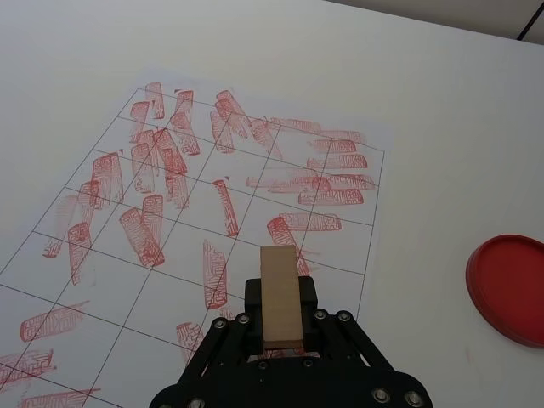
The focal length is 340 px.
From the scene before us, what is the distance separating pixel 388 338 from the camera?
16.9 cm

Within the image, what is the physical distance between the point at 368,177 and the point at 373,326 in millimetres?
88

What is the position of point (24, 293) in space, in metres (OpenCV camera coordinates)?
(-0.129, 0.047, 0.175)

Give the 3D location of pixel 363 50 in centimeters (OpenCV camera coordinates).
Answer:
(7.0, -11.4, 24.6)

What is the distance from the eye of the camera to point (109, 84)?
0.23 m

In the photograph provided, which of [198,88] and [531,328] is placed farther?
[198,88]

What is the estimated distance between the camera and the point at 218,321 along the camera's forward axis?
152 millimetres

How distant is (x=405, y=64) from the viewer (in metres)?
0.24

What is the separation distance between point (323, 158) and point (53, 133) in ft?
0.57

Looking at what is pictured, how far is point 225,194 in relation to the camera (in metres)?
0.20

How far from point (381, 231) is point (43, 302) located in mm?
188

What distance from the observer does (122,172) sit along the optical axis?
0.21 metres

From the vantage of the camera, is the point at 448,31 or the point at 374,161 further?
the point at 448,31

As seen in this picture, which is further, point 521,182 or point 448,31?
point 448,31

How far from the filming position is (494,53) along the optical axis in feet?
0.81

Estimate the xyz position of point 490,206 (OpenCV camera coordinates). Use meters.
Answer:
(0.135, 0.001, 0.202)

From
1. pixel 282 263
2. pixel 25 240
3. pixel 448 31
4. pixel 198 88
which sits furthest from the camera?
pixel 448 31

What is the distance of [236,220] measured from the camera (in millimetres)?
199

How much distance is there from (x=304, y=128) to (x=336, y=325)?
0.409 feet

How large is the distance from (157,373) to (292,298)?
74 mm

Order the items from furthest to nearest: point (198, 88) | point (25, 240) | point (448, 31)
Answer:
point (448, 31)
point (198, 88)
point (25, 240)

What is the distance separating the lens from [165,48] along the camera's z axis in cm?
24.2

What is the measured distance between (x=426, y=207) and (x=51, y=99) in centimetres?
25.2
